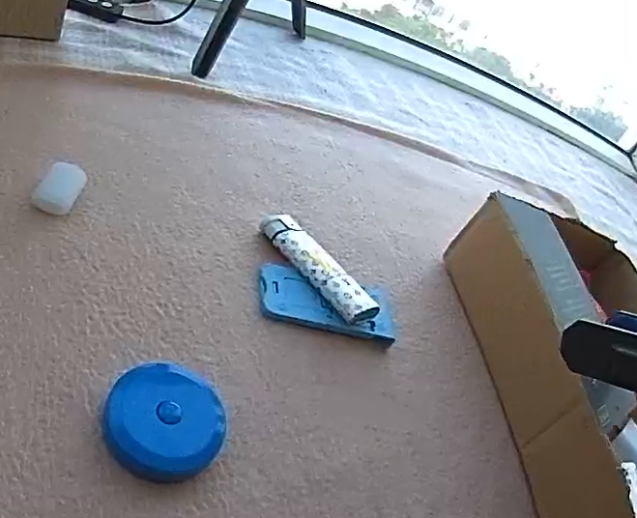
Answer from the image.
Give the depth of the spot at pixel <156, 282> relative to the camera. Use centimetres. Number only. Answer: 28.4
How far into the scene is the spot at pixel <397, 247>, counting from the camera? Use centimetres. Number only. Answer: 40.4
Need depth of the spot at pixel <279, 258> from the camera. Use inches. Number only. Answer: 13.3
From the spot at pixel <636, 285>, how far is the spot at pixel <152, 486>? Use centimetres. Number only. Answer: 40.9
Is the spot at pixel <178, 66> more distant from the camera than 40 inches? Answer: No
